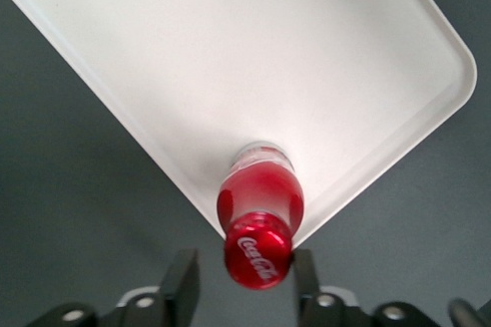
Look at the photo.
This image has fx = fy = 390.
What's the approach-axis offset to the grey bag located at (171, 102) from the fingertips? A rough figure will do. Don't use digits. Not in this picture.
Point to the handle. Not in the image.
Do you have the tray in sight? Yep.
